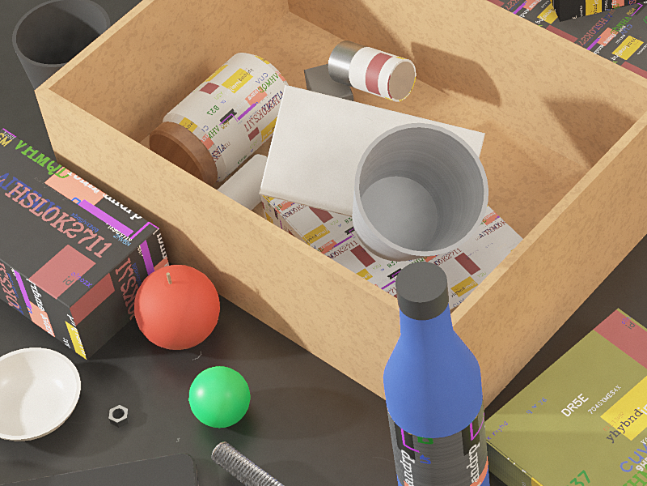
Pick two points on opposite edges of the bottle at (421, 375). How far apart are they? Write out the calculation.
True size ≈ 5.9 cm
Edge pixels: (384, 379), (479, 371)
Size in the image = √((479 - 384)² + (379 - 371)²) = 95 px
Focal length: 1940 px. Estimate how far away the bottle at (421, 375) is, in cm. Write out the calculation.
Distance = focal length × true size / size in the image = 1940 × 5.9 / 95 = 120.5 cm
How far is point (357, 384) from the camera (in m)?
1.36
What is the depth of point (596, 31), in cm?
151.9
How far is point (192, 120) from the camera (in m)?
1.45
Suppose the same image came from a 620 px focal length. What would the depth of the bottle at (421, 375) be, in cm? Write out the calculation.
Distance = focal length × true size / size in the image = 620 × 5.9 / 95 = 38.5 cm
